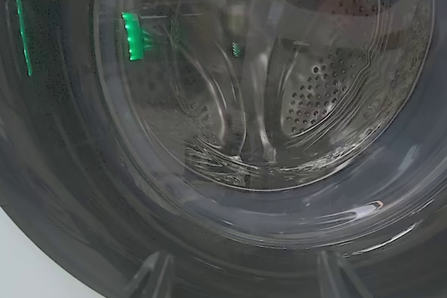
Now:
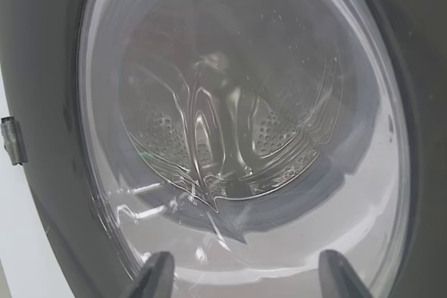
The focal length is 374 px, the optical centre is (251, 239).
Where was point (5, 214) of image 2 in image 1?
out of view
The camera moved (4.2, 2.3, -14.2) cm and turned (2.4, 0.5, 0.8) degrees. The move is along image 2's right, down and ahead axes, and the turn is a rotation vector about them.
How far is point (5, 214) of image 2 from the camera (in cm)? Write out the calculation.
In image 1: out of view, so can't triangulate
Depth by eye ≈ 44.3 cm
